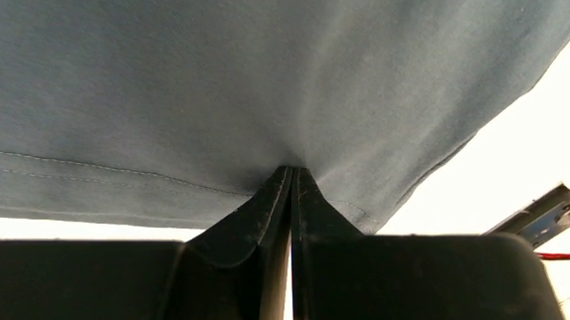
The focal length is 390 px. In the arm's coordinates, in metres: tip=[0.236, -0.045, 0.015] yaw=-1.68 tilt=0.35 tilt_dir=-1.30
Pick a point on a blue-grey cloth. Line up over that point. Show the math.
Blue-grey cloth: pixel (197, 39)
Where the gripper would land: (292, 173)
Error right in the image ≈ -0.024 m
Error up in the image ≈ 0.063 m
Image right, in the arm's axes = (cos(yaw), sin(yaw)) = (cos(-1.68), sin(-1.68)) = (-0.109, -0.994)
Image up, in the arm's axes = (-sin(yaw), cos(yaw)) = (0.994, -0.109)
Move = error right × image right + error up × image up = -0.024 × (-0.109, -0.994) + 0.063 × (0.994, -0.109) = (0.065, 0.017) m
Goal = tip + move = (0.236, -0.045) + (0.065, 0.017) = (0.301, -0.028) m
Distance to move = √(0.065² + 0.017²) = 0.067 m
Lined up before moving (within 0.02 m)? 0.067 ≥ 0.02, so no
